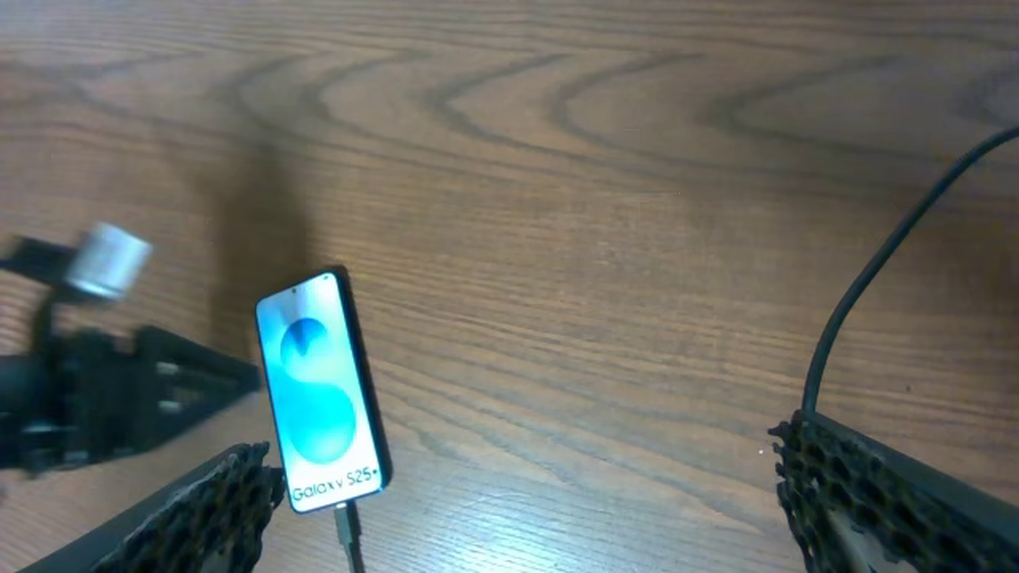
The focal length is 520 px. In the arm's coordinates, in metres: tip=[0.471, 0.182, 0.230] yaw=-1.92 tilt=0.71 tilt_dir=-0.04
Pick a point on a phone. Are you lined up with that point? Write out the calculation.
Phone: pixel (335, 451)
Spot straight below the gripper: (603, 429)
Offset right in the image ≈ -0.178 m
Offset up in the image ≈ -0.017 m
Image right, in the arm's axes = (cos(yaw), sin(yaw)) = (cos(-1.92), sin(-1.92)) = (-0.342, -0.940)
Image up, in the arm's axes = (-sin(yaw), cos(yaw)) = (0.940, -0.342)
Move = offset right × image right + offset up × image up = -0.178 × (-0.342, -0.940) + (-0.017) × (0.940, -0.342) = (0.045, 0.173) m
New position = tip + move = (0.471, 0.182) + (0.045, 0.173) = (0.516, 0.355) m
Distance to move = √(0.045² + 0.173²) = 0.179 m
Lined up (within 0.02 m)? 0.179 ≥ 0.02, so no
